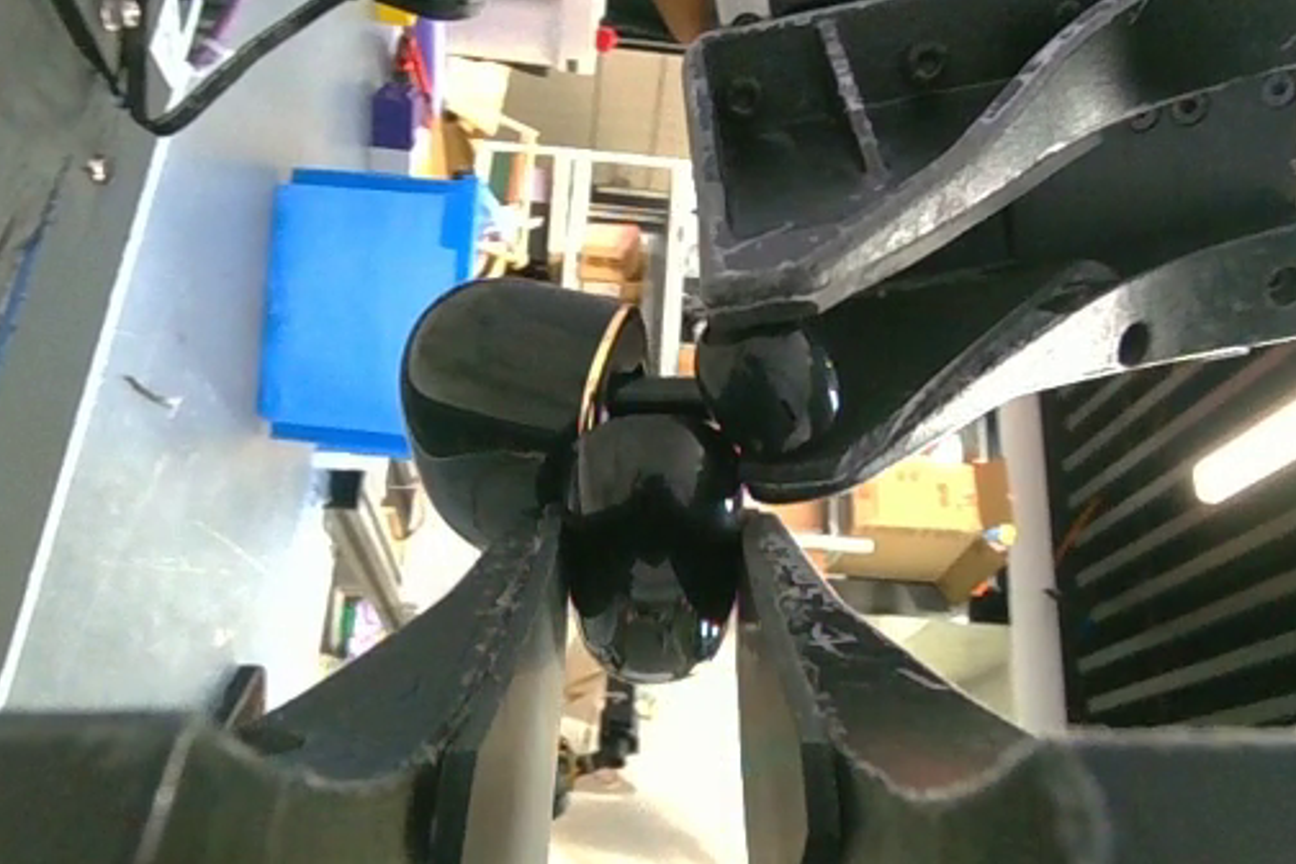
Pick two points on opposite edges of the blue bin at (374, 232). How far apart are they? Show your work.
Actual size ~ 15.0 cm
Edges: (356, 451), (378, 177)
Size in the image = sqrt((378 - 356)**2 + (451 - 177)**2) = 275 px
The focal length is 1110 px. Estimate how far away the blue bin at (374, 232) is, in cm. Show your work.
Depth = focal length * actual size / size in the image = 1110 * 15.0 / 275 = 60.5 cm
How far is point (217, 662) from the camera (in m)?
0.572
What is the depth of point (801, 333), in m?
0.127
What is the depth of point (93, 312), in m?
0.396
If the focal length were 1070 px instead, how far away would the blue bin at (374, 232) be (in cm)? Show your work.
Depth = focal length * actual size / size in the image = 1070 * 15.0 / 275 = 58.4 cm
